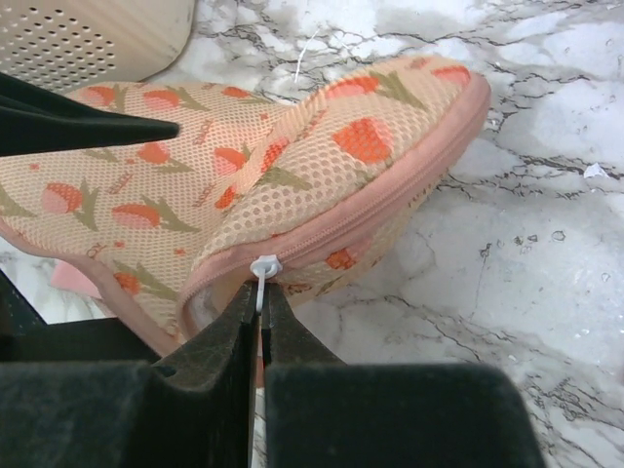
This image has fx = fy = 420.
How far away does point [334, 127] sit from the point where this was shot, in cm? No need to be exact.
Around 16 cm

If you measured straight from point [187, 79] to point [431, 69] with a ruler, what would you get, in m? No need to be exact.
Around 0.23 m

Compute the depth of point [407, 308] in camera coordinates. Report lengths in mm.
Around 254 mm

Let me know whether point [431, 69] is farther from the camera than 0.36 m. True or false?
False

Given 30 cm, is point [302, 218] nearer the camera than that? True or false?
True

